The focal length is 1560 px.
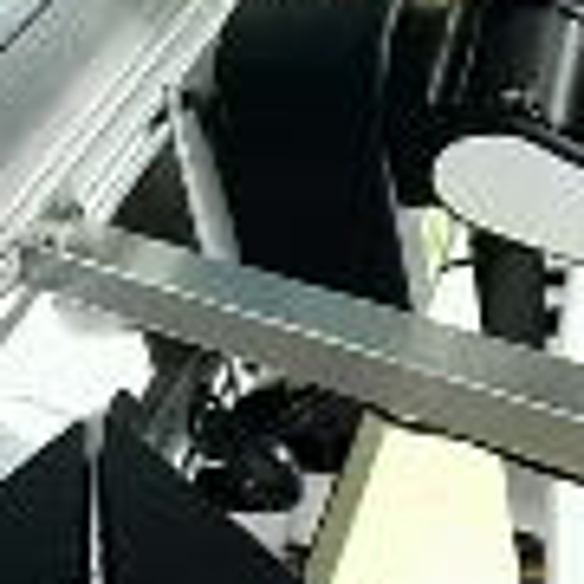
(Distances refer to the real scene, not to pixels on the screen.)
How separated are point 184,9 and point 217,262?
0.618 feet

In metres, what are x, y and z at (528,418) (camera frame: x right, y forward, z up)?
(0.059, 0.405, -0.032)

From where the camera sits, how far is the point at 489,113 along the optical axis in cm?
55.8

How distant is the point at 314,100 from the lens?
606 mm

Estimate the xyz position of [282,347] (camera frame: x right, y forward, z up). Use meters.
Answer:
(-0.003, 0.446, -0.016)

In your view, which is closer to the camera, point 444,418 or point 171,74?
point 444,418

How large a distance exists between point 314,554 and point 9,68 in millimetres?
320

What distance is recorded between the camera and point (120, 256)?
0.481 m

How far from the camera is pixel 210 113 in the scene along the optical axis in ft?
2.024

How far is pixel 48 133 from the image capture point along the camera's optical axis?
53.7 cm

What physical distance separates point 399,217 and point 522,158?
0.082 meters

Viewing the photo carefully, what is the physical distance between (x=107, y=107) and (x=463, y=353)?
0.651 feet

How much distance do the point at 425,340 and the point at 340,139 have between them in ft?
0.608

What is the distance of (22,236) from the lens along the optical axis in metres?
0.497

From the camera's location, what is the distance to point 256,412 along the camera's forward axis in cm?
68.0

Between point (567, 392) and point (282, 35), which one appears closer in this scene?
point (567, 392)

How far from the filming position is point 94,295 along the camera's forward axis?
1.575ft

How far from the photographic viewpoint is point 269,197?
633 mm

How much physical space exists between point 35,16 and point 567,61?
7.45 inches

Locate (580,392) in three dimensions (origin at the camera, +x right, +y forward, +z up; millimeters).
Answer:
(72, 407, -25)

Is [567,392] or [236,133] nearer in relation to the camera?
[567,392]
